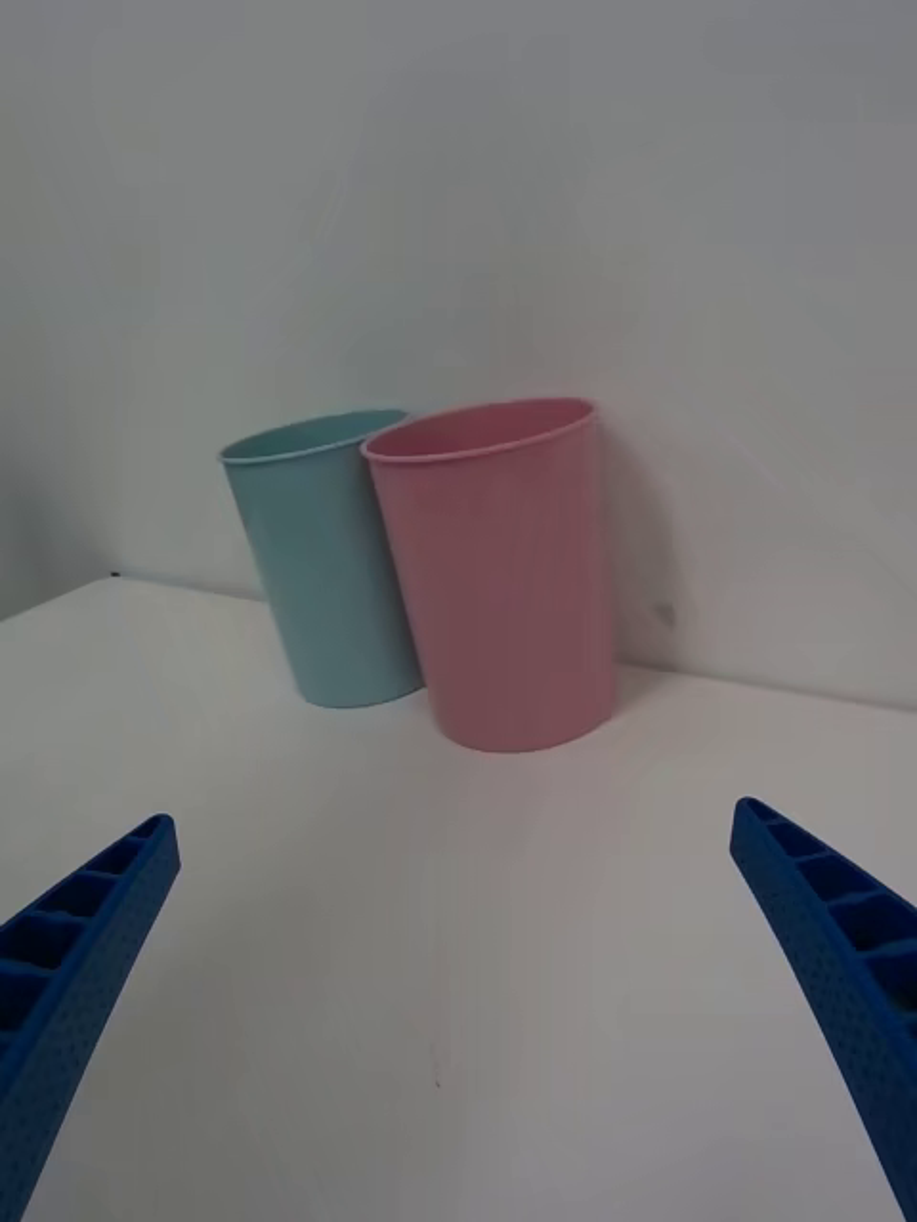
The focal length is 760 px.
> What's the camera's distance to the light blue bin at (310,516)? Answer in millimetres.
About 569 mm
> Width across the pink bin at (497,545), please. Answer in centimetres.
About 14 cm
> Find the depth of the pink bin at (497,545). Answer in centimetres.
About 48 cm
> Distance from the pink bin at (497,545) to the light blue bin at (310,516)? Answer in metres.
About 0.17 m
